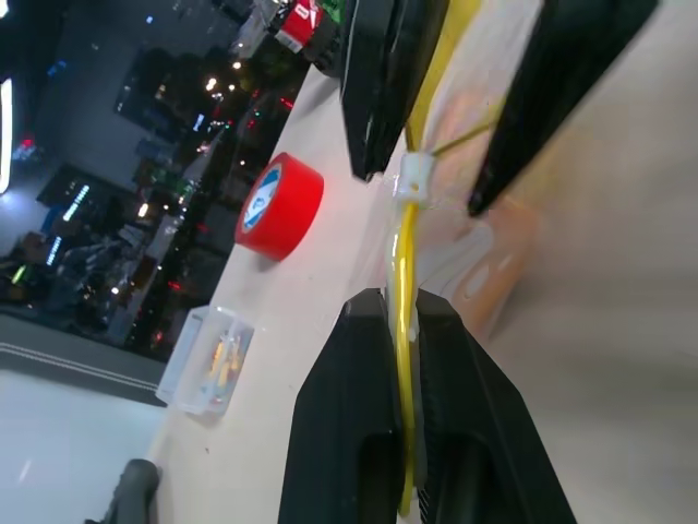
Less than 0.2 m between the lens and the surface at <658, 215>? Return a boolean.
True
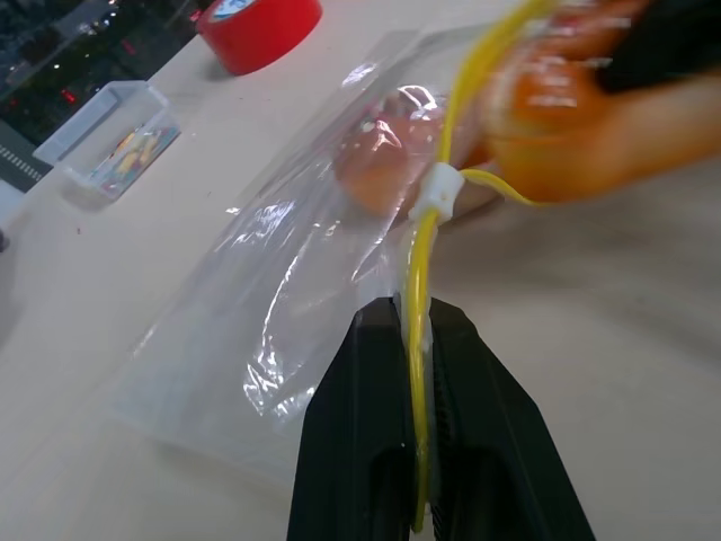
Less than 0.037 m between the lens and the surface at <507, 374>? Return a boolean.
False
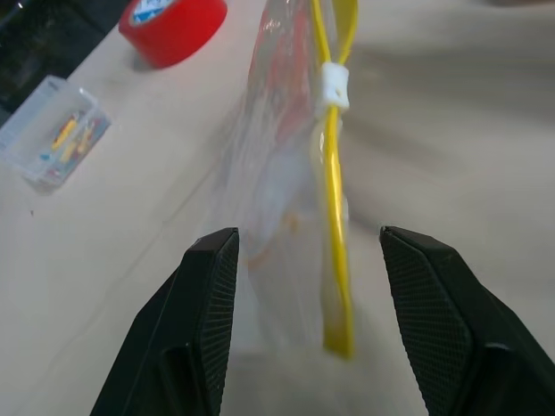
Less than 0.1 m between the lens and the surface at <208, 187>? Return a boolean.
False
